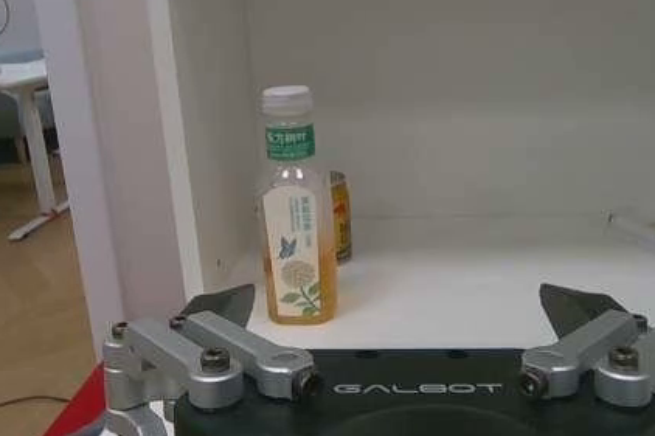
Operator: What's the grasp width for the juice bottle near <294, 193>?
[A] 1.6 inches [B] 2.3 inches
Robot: [B] 2.3 inches
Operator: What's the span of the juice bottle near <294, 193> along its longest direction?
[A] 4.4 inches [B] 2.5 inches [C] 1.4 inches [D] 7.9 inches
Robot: [D] 7.9 inches
